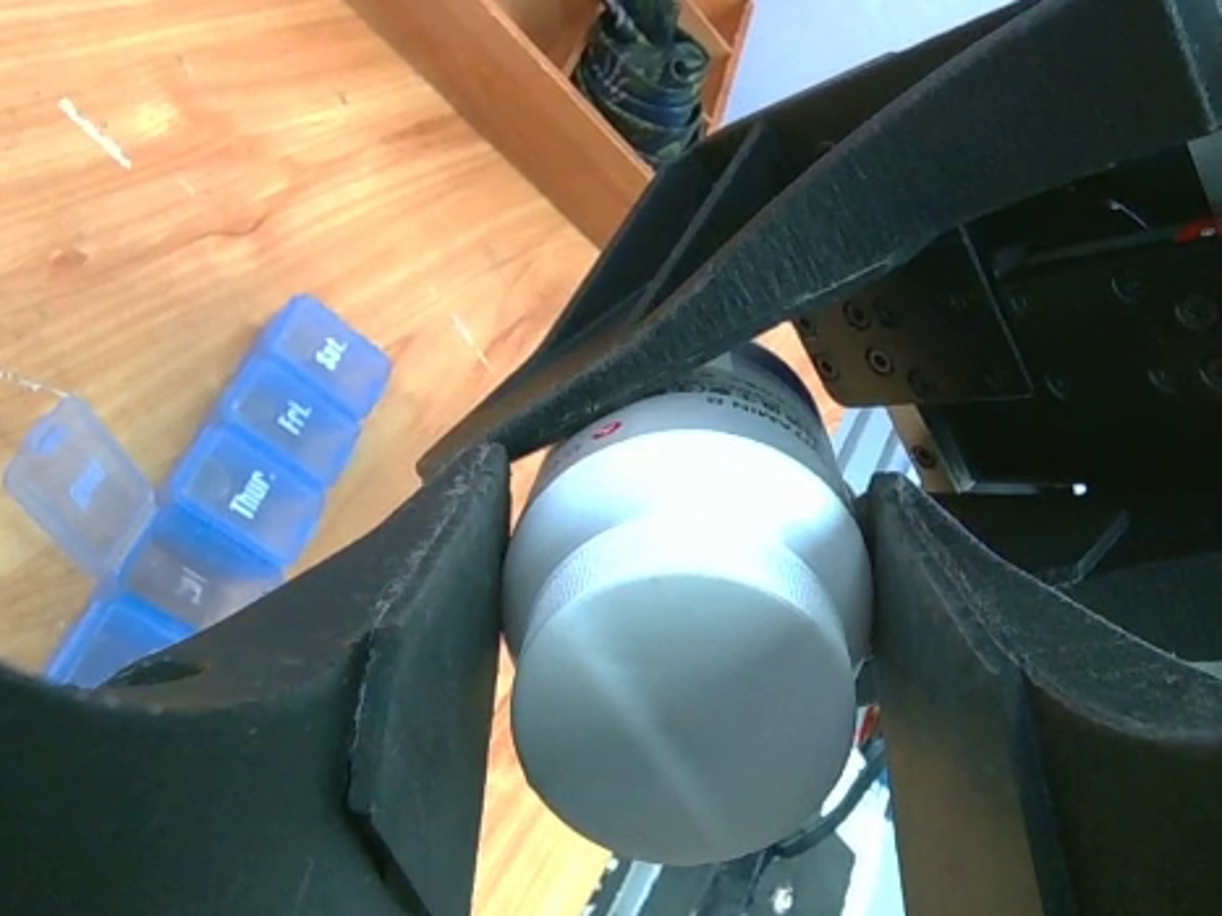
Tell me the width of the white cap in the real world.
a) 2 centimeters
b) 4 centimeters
b

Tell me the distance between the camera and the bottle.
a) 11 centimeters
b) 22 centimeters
a

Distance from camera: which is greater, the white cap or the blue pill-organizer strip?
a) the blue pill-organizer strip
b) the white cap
a

